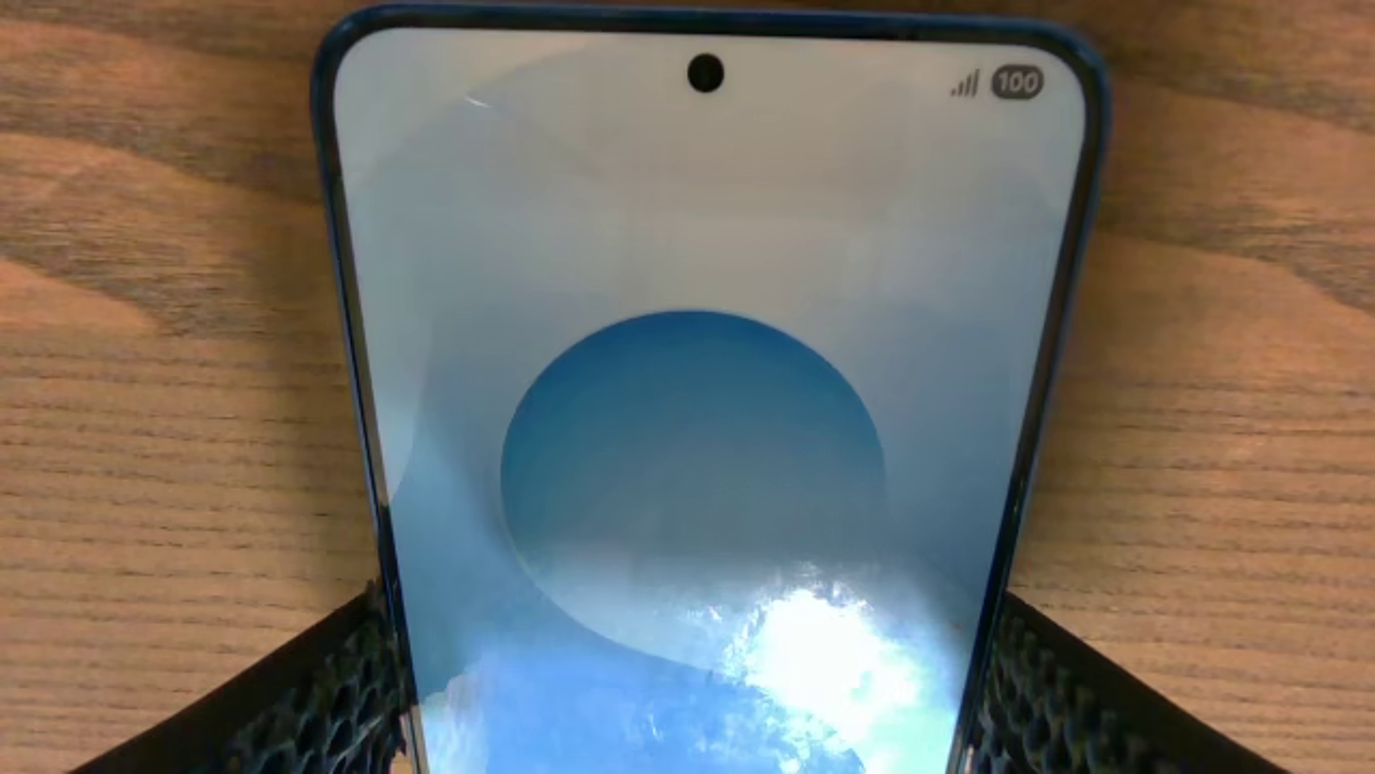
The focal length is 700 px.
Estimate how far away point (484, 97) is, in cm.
6.5
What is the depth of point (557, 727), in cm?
9.2
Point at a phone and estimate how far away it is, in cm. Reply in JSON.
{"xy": [710, 224], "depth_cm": 6.9}
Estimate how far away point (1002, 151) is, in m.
0.07
